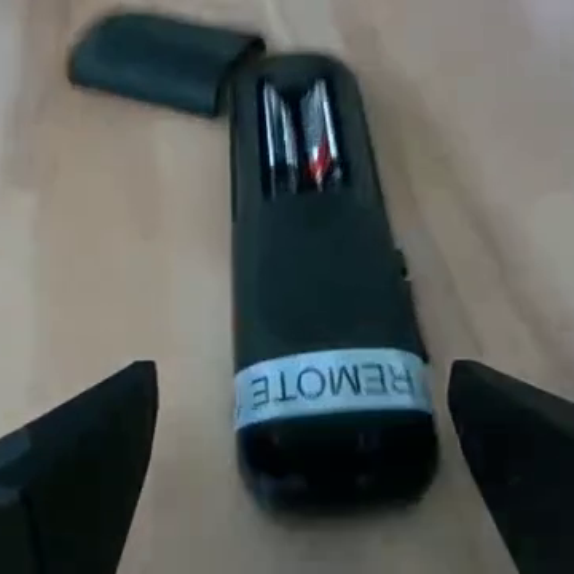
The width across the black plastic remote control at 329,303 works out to 41 millimetres.
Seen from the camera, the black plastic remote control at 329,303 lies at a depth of 109 millimetres.
